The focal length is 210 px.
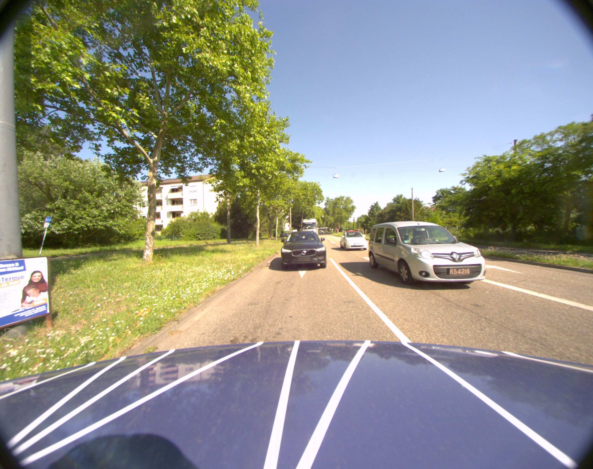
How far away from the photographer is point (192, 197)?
1729 inches

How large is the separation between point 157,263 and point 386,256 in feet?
32.8

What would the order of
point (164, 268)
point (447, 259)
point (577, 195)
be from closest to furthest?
point (447, 259) → point (164, 268) → point (577, 195)

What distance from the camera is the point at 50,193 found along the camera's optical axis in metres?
17.7

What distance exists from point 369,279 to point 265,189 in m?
16.9

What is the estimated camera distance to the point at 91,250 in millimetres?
18710

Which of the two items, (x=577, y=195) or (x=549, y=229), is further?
(x=549, y=229)

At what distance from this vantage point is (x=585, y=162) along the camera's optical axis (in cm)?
1462

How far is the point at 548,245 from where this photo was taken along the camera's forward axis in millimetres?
15551

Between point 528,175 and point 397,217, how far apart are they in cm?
3366

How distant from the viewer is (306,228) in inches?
1392

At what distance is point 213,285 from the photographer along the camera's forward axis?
5817mm

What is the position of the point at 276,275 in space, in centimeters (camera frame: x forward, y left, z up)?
(839, 87, -155)

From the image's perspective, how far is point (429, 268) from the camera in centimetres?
522

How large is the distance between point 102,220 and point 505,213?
3667cm

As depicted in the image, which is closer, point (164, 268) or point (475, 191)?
point (164, 268)

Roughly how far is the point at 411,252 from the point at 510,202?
1950 cm

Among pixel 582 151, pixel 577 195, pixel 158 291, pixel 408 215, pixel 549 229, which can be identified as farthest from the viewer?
pixel 408 215

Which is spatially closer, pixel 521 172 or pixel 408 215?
pixel 521 172

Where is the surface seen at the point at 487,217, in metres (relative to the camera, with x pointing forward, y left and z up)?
(20.39, -18.55, 1.89)

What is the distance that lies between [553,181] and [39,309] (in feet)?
86.5

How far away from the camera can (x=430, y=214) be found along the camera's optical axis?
49236 millimetres

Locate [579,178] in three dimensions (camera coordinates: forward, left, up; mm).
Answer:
(16903, -22888, 4753)
